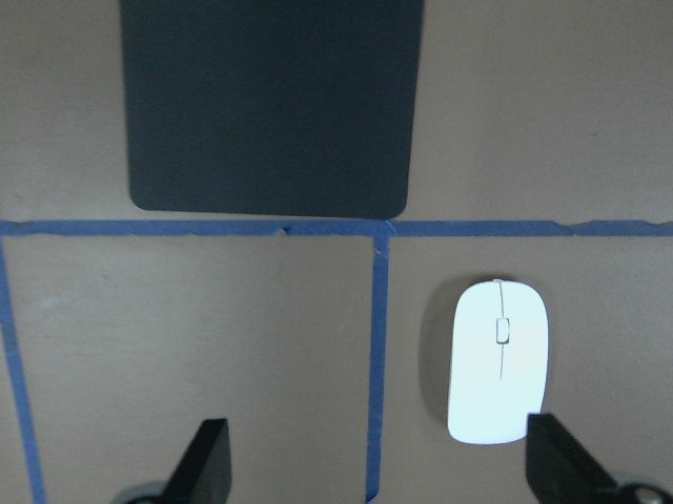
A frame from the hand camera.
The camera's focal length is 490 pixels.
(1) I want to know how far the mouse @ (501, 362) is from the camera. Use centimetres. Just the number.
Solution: 29.6
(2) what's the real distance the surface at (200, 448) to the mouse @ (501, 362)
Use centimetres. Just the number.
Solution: 21.6
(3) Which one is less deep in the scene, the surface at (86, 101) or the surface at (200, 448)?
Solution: surface at (200, 448)
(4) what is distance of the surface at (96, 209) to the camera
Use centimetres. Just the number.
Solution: 29.3
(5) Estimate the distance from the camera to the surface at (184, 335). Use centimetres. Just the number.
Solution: 31.4
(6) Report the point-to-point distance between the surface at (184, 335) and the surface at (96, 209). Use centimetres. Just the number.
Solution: 9.4
